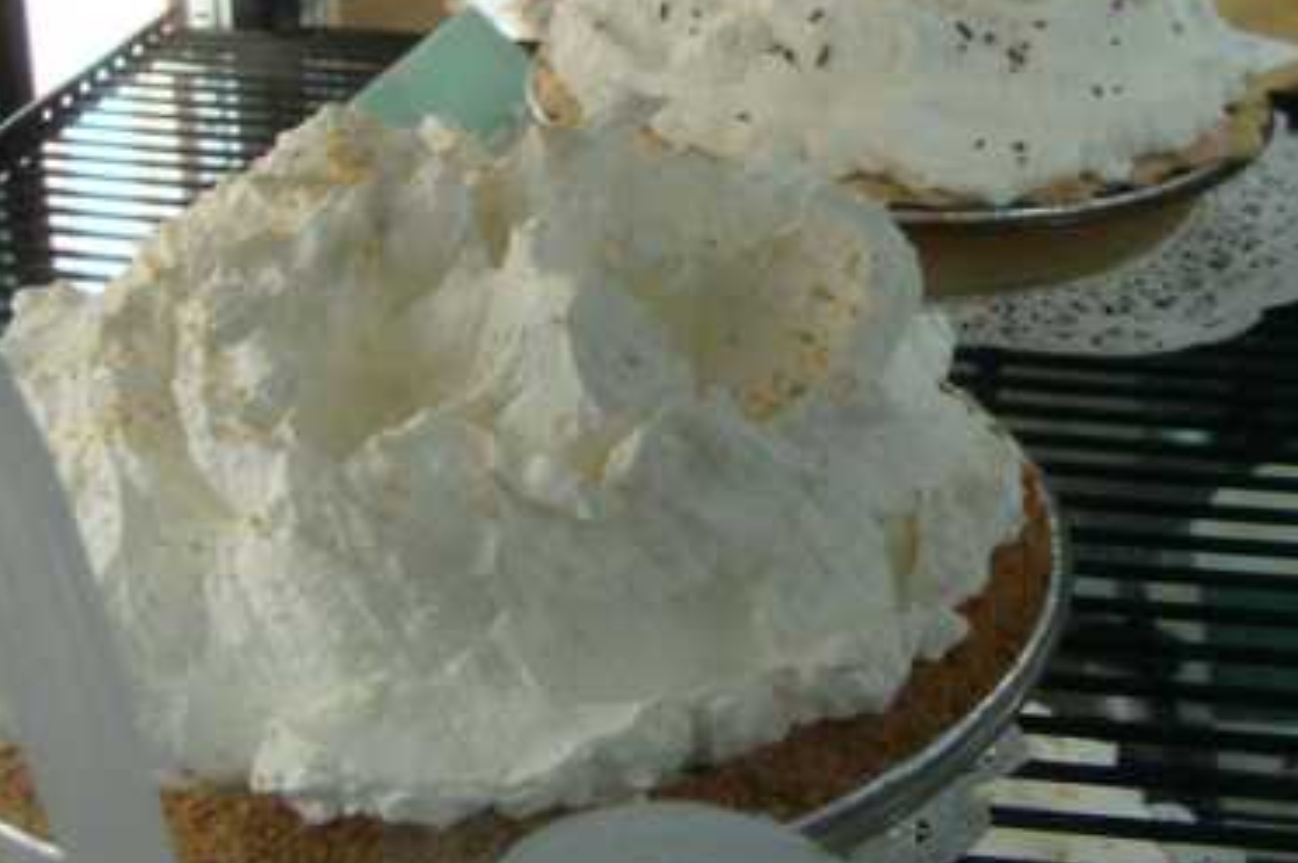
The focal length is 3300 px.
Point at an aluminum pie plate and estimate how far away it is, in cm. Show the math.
Location: (1042, 214)
Edge pixels: (527, 109), (1251, 165)
Size in pixels = √((1251 − 527)² + (165 − 109)²) = 726 px
Physical size ≈ 21.9 cm
Distance from the camera = focal length × physical size / size in pixels = 3300 × 21.9 / 726 = 99.5 cm
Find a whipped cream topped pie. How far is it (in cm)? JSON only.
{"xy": [485, 506], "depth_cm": 67.6}
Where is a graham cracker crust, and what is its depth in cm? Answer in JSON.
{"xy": [471, 847], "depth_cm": 65.0}
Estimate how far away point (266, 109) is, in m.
1.11
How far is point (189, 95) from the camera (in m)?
1.12
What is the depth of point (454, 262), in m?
0.73
